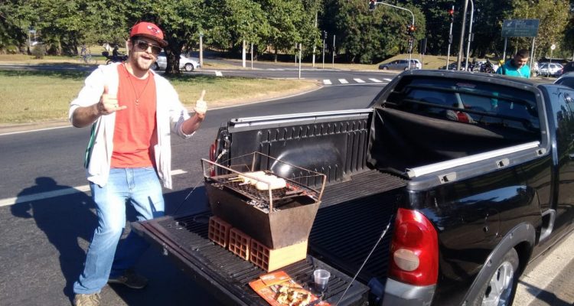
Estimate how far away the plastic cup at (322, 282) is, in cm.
235.5
